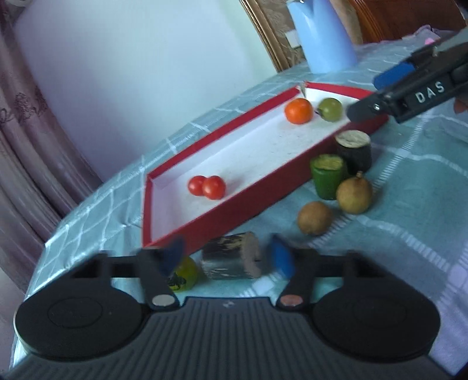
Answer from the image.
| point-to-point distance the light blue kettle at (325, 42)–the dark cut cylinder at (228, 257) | 0.56 m |
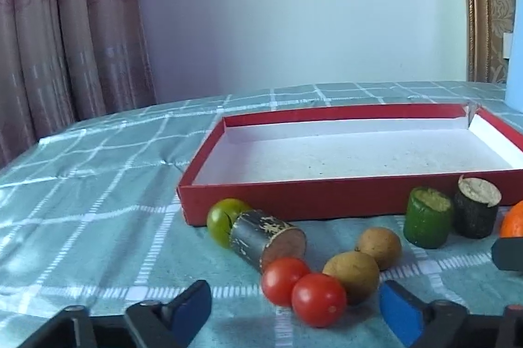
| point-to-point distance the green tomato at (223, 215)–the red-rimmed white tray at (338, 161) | 0.16 m |
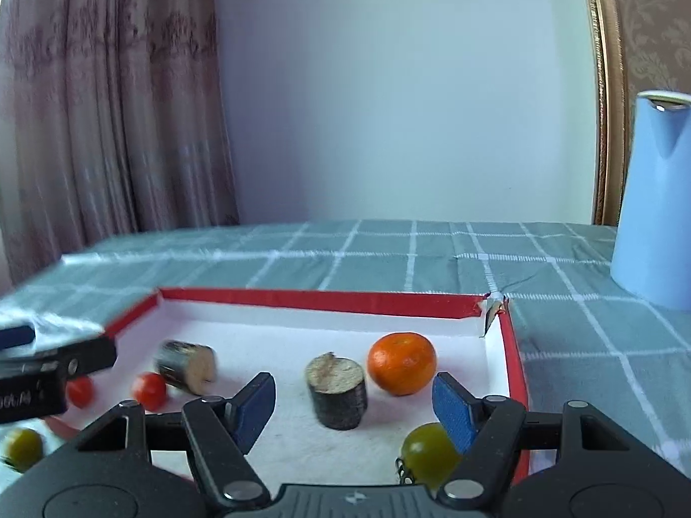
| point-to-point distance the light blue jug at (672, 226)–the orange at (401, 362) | 0.32 m |
